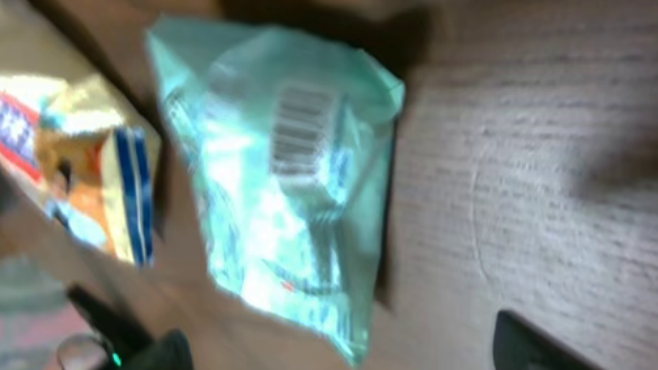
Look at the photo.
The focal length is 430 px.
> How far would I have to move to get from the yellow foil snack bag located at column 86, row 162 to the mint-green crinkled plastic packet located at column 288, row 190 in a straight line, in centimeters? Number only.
14.1
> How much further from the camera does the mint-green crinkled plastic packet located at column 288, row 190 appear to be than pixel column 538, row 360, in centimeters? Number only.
4.6
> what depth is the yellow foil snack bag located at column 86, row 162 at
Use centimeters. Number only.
20.6
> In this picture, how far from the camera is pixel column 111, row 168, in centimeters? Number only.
20.5
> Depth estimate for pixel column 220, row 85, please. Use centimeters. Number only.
11.3
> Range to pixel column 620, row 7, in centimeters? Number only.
7.9
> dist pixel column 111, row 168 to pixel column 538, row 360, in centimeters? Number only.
19.9
